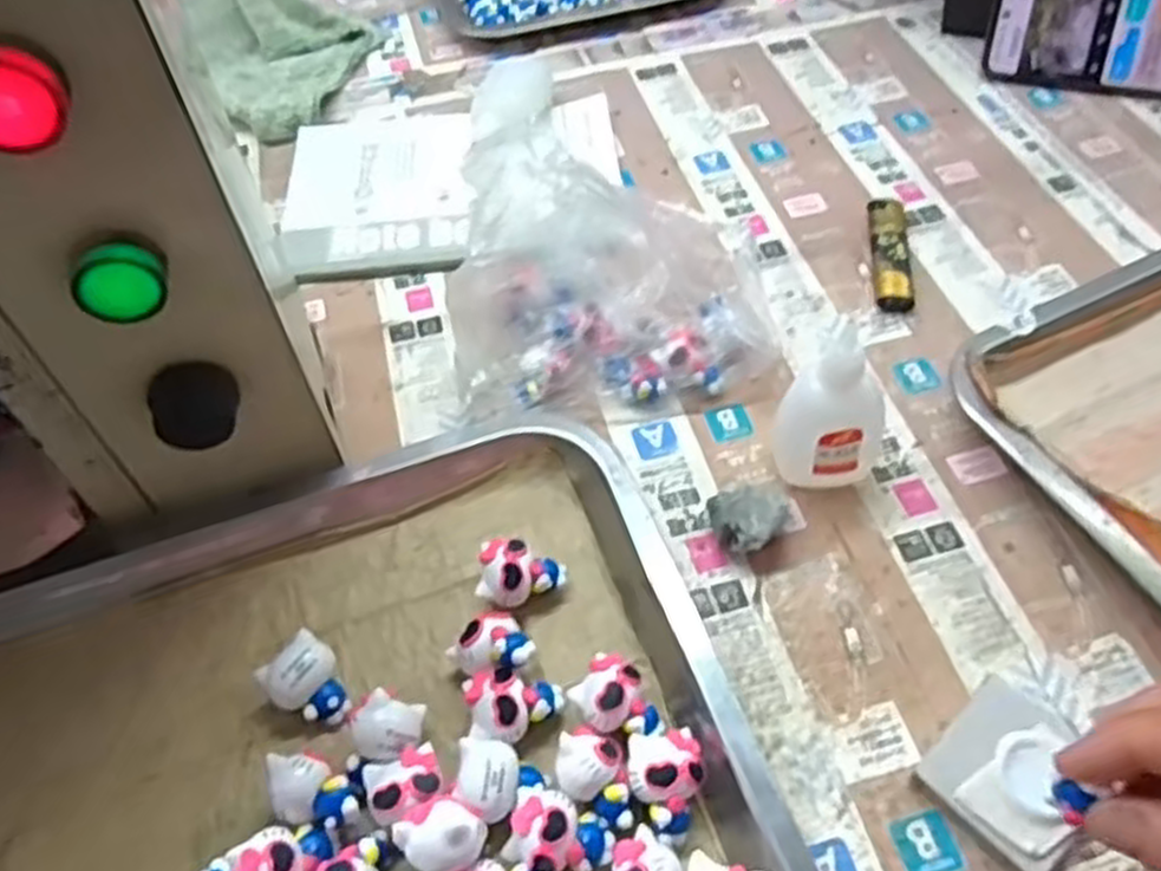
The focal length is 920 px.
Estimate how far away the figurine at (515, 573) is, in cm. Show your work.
Edge pixels: (480, 575), (567, 575)
Actual size ≈ 3.4 cm
Size in pixels = 567 − 480 = 87 px
Distance = focal length × actual size ÷ size in pixels = 920 × 3.4 ÷ 87 = 36.0 cm
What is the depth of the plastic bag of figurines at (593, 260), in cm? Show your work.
Edge pixels: (532, 57), (532, 408)
Actual size ≈ 16.2 cm
Size in pixels = 408 − 57 = 351 px
Distance = focal length × actual size ÷ size in pixels = 920 × 16.2 ÷ 351 = 42.5 cm
